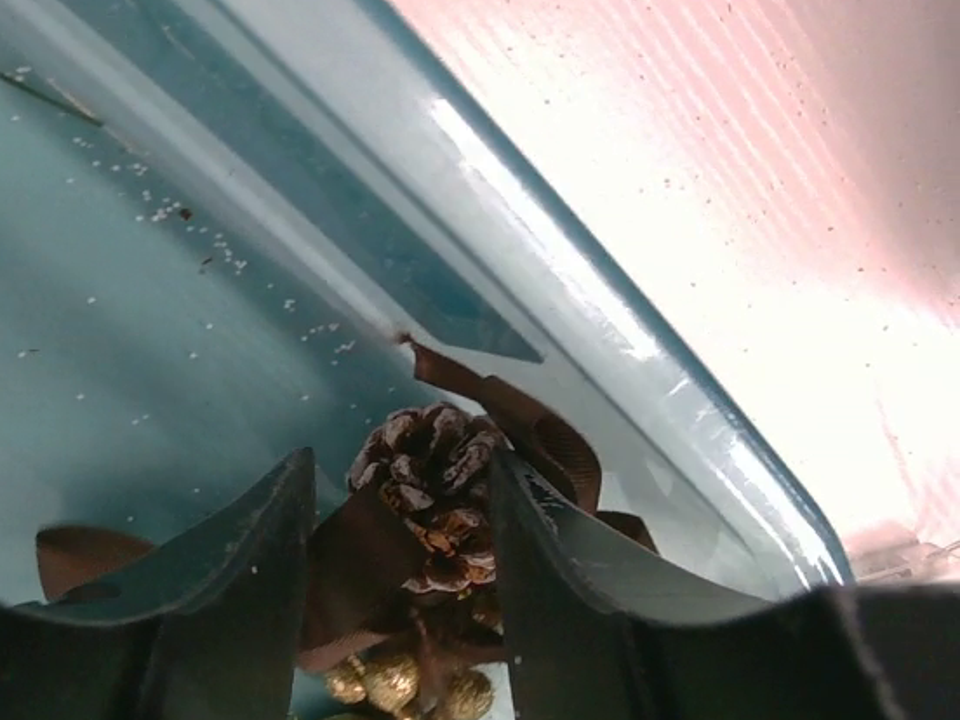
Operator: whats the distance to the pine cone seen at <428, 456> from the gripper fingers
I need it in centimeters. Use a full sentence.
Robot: Measured from the fingertips, the pine cone seen at <428, 456> is 0.7 cm away.
